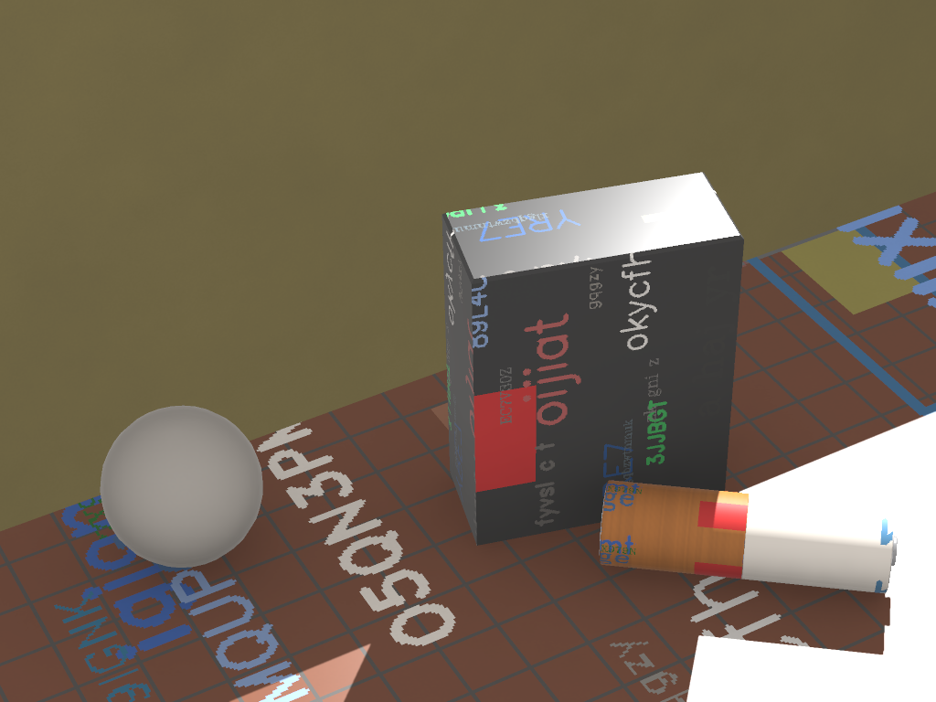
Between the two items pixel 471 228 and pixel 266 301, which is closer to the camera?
pixel 471 228

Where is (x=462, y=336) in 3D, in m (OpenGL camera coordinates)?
(-0.001, 0.003, -0.512)

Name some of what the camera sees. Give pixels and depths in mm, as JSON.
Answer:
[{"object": "box", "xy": [588, 349], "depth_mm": 511}, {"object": "battery", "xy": [748, 537], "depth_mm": 519}]

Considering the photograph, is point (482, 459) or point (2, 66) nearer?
point (482, 459)

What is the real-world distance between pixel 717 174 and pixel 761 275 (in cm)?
24.3

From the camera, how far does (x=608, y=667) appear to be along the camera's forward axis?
0.510m

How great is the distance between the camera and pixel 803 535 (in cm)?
51.7

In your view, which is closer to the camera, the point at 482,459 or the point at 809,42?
the point at 482,459

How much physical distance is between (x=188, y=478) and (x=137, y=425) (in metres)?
0.021

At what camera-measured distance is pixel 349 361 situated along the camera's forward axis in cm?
82.4

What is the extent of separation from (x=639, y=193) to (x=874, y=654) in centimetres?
12.3

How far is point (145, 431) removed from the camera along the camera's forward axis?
0.521 metres

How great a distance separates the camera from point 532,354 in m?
0.508

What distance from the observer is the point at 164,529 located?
0.516 metres

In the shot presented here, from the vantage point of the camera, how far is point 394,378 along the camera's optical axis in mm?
841

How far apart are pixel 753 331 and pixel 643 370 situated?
98mm

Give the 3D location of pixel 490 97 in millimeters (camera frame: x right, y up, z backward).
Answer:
(8, 92, -786)

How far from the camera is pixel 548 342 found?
1.664ft
